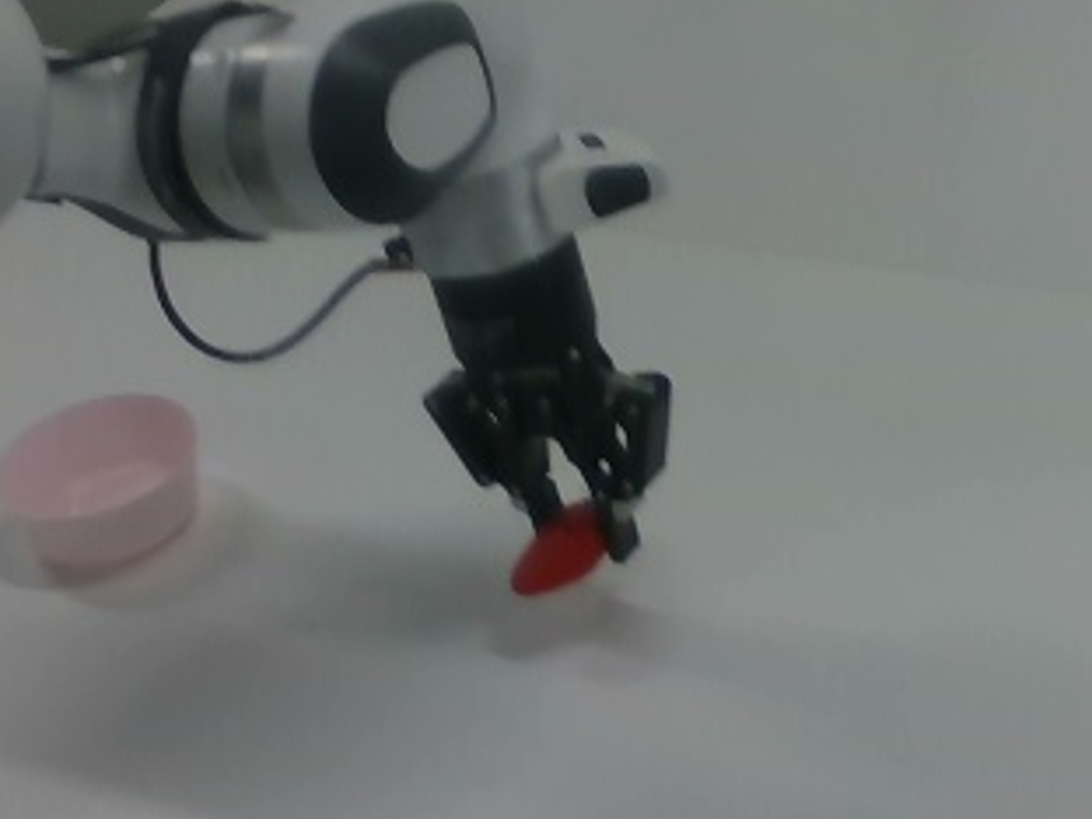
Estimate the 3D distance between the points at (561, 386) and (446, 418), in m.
0.08
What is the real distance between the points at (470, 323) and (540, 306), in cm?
3.5
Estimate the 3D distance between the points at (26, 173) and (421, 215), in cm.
27.9
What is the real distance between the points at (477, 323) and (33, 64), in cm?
33.1
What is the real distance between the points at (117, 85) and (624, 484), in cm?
31.4
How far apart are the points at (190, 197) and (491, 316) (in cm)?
16.0
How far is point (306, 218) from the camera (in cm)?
90.9
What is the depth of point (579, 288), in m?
1.03
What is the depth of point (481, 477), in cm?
109.9
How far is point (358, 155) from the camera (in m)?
0.88
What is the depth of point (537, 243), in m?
0.99
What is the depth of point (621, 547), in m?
1.08
